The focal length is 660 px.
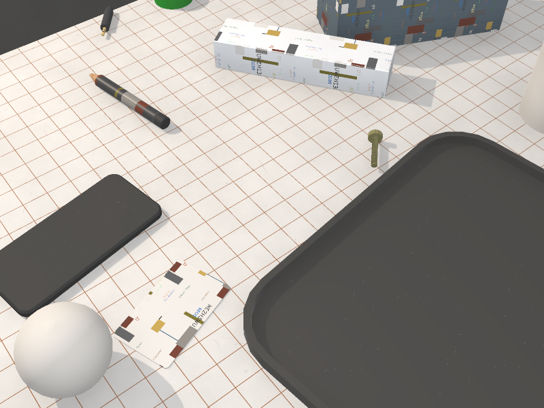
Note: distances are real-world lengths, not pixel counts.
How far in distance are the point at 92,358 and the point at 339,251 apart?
0.726 feet

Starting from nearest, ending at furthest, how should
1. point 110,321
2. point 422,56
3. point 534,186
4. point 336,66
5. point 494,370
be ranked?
1. point 494,370
2. point 110,321
3. point 534,186
4. point 336,66
5. point 422,56

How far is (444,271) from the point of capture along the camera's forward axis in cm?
54.3

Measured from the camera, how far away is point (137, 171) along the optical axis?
623 mm

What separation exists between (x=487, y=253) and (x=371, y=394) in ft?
0.547

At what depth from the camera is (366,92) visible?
69.1 cm

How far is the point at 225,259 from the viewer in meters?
0.555

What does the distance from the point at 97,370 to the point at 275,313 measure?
0.143 metres

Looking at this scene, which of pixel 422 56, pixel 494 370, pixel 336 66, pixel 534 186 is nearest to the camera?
pixel 494 370

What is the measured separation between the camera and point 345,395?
18.61 inches

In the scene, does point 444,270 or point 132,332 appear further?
point 444,270

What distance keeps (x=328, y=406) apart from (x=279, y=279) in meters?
0.119

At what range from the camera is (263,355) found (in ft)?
1.584

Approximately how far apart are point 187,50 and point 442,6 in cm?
28.8

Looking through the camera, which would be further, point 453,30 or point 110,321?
point 453,30

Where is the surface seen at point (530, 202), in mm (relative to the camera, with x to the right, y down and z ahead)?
(233, -2, 592)

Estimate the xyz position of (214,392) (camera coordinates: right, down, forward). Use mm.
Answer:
(-42, 137, 478)

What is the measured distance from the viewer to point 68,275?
535 millimetres

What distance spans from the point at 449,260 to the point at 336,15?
12.03 inches

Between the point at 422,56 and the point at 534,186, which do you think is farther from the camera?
the point at 422,56

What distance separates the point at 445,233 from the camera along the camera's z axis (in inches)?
22.39

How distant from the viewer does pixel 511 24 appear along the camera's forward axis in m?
0.777

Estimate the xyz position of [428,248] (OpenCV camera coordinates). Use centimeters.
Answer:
(13.3, 3.8, 55.8)
